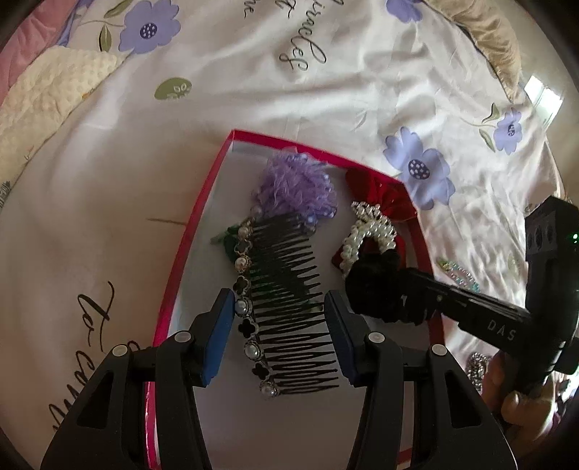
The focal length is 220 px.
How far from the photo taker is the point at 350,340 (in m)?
0.076

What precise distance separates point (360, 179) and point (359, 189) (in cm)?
1.4

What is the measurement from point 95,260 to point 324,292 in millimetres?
182

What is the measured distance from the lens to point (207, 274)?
14.9 centimetres

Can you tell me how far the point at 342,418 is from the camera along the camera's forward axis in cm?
11.4

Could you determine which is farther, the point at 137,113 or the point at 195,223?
the point at 137,113

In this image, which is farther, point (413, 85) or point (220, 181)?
point (413, 85)

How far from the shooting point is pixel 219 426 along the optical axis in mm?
95

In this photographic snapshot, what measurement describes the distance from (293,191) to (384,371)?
148 millimetres

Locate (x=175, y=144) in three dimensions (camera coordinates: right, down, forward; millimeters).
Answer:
(-112, -100, 207)

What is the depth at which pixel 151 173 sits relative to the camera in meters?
0.184

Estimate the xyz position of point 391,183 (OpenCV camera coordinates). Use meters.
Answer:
(0.133, -0.066, 0.237)

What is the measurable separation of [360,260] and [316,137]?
0.565ft

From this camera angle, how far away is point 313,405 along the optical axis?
0.117 meters

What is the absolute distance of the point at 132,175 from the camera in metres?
0.178

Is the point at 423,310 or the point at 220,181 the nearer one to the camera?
the point at 423,310

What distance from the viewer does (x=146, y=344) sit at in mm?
114

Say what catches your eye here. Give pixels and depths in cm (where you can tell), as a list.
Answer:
- black scrunchie (376, 282): 14.5 cm
- black hair comb (289, 303): 12.9 cm
- purple frilly scrunchie (294, 186): 18.0 cm
- shallow red-rimmed box (187, 238): 13.5 cm
- cream knitted cloth (54, 94)
- beaded bracelet (458, 272)
